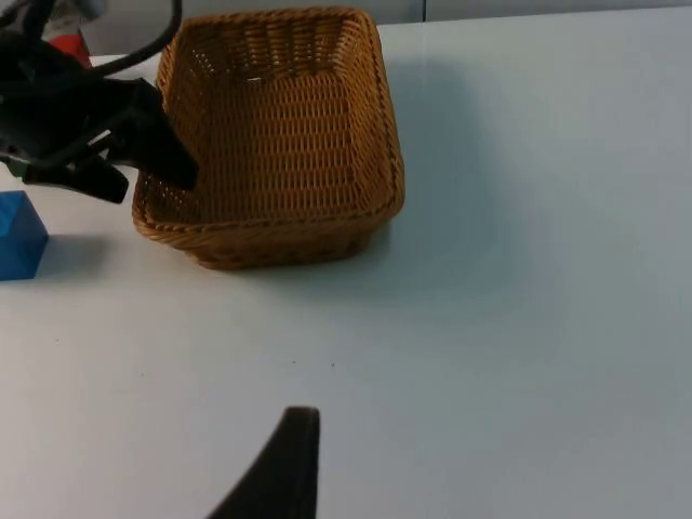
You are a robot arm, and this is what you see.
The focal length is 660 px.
Question: 8 in — is the spot at pixel (468,378) closer than that to the camera? (Y/N)
Answer: N

Question: Any idea how far the spot at pixel (143,27) is from the spot at pixel (637,228), in inches?
Answer: 23.1

Question: Looking at this photo, what's the depth of the spot at pixel (372,355), in inches?
Answer: 18.0

Question: If you stretched a string from the spot at pixel (372,355) straight to the spot at pixel (468,378), how long would it be, in inches?
Answer: 2.6

Question: How far away does the spot at pixel (490,496) sit from the point where this was shot, in inches?
Answer: 15.2

Question: Camera distance of the spot at pixel (143,27), in inches?
Answer: 30.5

Question: Please report the distance between the lens and the spot at pixel (372,242). Measure in inches.
Answer: 20.7

